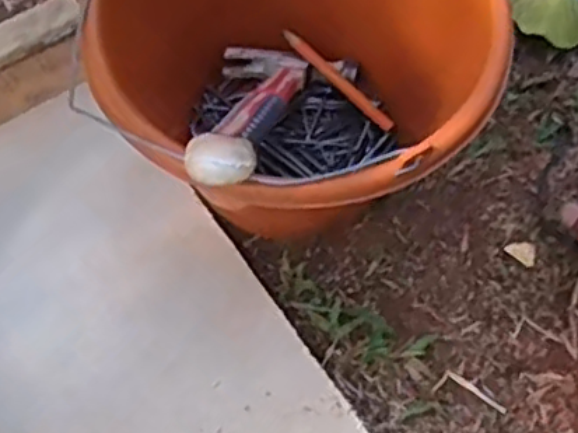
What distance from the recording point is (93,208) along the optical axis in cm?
58.6

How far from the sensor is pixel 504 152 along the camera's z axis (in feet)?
2.10

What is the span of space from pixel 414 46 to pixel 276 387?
250mm

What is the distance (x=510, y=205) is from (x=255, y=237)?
0.19 meters

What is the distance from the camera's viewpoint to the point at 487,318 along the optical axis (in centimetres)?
58.1

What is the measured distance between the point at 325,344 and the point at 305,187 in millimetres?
166

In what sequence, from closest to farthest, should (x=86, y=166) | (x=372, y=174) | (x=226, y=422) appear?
(x=372, y=174)
(x=226, y=422)
(x=86, y=166)

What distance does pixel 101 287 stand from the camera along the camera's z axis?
0.57 meters

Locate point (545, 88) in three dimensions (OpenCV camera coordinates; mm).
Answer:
(208, -103, 673)

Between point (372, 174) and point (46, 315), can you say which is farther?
point (46, 315)

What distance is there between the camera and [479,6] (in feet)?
1.66

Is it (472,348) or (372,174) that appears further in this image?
(472,348)

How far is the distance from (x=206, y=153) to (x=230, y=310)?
0.19 metres

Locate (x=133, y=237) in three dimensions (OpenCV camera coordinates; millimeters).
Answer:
(-111, 15, 583)

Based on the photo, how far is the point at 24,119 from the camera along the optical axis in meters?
0.62

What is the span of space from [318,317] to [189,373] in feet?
0.31

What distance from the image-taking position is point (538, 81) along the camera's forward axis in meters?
0.67

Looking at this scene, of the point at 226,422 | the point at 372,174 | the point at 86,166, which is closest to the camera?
the point at 372,174

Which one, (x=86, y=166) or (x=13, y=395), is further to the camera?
(x=86, y=166)

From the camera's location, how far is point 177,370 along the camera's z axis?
54.8 centimetres

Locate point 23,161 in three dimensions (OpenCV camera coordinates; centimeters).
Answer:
(-19.5, -4.0, 59.8)

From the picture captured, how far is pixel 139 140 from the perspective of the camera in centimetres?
44.7

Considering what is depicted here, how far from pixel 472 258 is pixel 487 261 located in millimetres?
11
